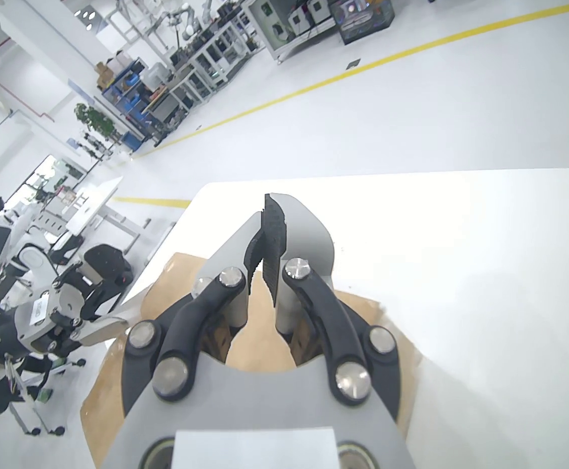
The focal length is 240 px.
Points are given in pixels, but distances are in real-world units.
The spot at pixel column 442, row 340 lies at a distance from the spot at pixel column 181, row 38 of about 584.4 centimetres.
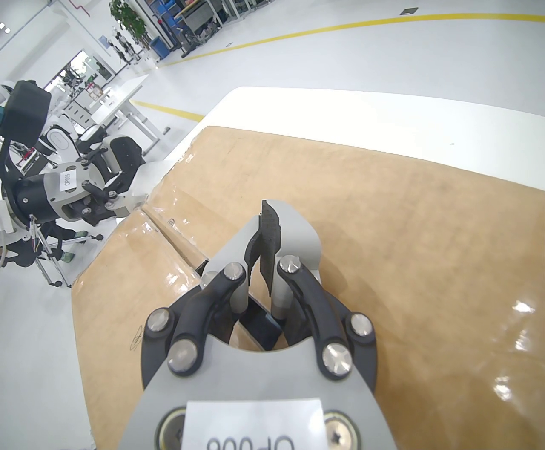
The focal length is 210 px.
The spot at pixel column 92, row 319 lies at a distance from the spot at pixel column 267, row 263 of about 17.3 centimetres.
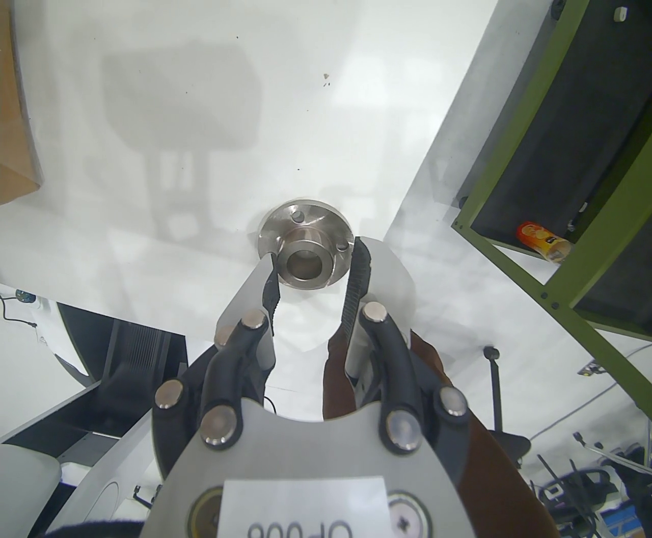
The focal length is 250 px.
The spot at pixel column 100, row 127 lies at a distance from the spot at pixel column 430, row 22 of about 16.4 centimetres.
